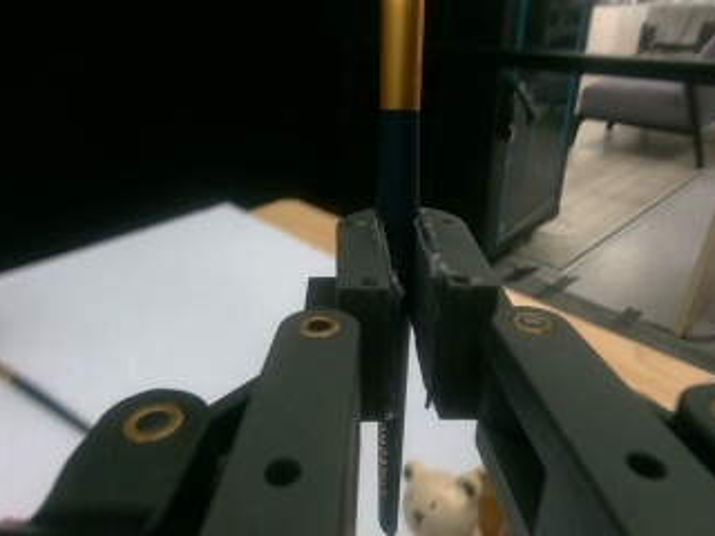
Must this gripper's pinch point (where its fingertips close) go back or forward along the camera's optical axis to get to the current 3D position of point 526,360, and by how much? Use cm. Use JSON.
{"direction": "back", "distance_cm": 4.6}

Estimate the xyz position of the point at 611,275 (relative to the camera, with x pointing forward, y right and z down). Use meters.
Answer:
(1.798, 0.946, 0.029)

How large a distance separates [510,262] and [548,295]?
25.7 centimetres

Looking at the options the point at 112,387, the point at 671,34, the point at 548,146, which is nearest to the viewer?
the point at 112,387

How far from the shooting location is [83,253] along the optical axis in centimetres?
57.5

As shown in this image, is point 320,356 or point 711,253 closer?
point 320,356

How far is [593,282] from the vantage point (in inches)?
69.46

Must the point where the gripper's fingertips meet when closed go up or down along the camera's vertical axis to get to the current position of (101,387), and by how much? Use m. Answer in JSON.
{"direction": "down", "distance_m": 0.086}

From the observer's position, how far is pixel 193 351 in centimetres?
40.8

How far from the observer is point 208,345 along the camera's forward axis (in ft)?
1.363

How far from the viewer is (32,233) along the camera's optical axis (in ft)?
3.535

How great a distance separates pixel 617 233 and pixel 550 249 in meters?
0.351

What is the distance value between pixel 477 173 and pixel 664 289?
0.829 metres

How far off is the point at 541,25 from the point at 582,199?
1249 mm

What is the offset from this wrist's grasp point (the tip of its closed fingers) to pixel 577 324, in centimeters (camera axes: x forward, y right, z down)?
(34.3, 19.8, 4.7)

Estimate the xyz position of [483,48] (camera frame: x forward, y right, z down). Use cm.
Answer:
(117.2, 30.7, -53.5)

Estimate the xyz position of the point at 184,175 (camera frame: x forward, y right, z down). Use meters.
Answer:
(1.314, -0.467, -0.251)

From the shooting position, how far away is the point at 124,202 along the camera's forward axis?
1.209 m

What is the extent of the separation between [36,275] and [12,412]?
0.736 feet

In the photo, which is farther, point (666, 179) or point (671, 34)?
point (671, 34)

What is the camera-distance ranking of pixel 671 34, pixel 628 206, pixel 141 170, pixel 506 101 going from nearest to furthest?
pixel 141 170 < pixel 506 101 < pixel 628 206 < pixel 671 34

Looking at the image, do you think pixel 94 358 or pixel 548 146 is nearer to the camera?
pixel 94 358

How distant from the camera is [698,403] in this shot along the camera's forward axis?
0.059 metres

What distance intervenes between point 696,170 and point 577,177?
0.687 m

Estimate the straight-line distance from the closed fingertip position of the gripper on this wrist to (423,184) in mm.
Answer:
1464

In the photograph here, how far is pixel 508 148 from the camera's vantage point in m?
1.564

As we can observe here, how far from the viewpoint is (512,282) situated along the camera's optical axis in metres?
1.787
